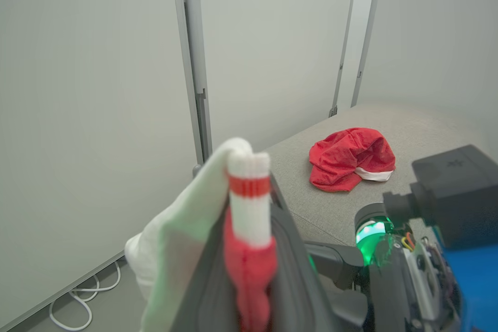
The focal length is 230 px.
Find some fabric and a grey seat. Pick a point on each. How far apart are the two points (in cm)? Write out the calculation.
Fabric: pixel (352, 153), depth ≈ 45.4 cm
Grey seat: pixel (422, 133), depth ≈ 72.1 cm
Offset across the image ≈ 35.1 cm
Depth offset = 72.1 - 45.4 = 26.7 cm
Total distance = √(offset across the image² + depth offset²) = √(35.1² + 26.7²) = 44.1 cm
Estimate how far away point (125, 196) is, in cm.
62.8
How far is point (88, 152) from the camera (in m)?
0.521
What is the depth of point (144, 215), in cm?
69.2
